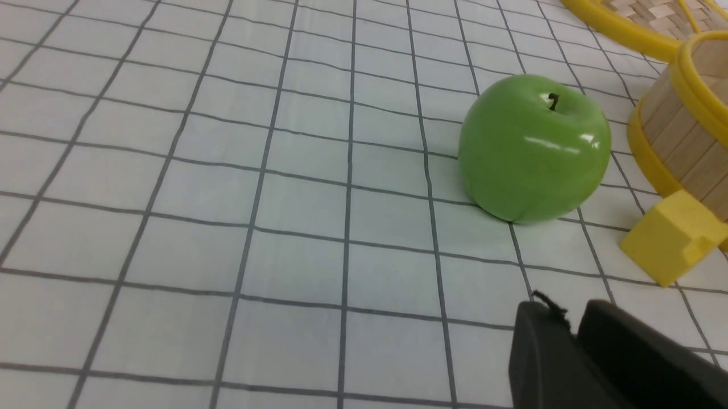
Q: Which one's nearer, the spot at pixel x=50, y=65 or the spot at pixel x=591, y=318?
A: The spot at pixel x=591, y=318
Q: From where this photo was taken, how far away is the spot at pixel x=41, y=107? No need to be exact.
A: 28 centimetres
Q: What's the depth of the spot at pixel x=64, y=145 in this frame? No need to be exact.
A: 26 centimetres
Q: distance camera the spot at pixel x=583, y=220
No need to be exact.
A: 31 centimetres
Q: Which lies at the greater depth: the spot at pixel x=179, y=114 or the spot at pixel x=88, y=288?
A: The spot at pixel x=179, y=114
